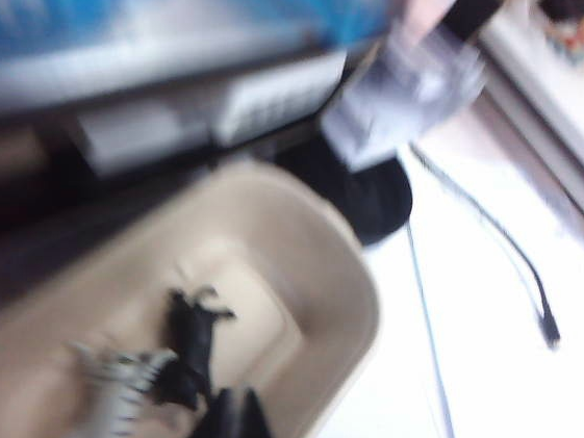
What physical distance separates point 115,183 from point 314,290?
115 mm

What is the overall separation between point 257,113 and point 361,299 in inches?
4.11

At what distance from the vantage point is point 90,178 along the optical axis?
19.7cm

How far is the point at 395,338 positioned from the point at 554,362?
0.14 meters

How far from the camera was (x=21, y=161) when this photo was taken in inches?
7.17

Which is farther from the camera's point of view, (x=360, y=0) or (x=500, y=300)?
(x=500, y=300)

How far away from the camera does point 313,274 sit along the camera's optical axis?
0.25 meters

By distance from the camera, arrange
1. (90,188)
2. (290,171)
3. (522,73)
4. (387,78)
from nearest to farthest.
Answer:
(90,188)
(387,78)
(290,171)
(522,73)

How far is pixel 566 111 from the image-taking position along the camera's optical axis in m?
0.42

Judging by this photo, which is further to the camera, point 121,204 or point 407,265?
point 407,265

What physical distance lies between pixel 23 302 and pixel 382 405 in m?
0.19

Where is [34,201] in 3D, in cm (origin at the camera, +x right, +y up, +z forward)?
(-10.0, 0.7, 18.3)

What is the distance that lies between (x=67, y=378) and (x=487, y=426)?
0.24m

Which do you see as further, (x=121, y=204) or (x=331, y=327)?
(x=331, y=327)

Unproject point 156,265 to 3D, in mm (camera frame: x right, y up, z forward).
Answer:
(-63, -22, 218)

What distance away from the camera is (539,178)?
0.45 m

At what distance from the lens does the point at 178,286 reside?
0.23m

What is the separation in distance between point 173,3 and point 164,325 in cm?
13.9

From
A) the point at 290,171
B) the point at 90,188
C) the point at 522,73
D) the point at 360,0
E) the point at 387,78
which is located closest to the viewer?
the point at 360,0

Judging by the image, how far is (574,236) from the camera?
1.419 ft

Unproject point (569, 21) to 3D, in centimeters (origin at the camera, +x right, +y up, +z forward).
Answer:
(27.4, 19.5, 47.0)

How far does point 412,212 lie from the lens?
0.34m

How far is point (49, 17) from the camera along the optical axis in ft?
0.38
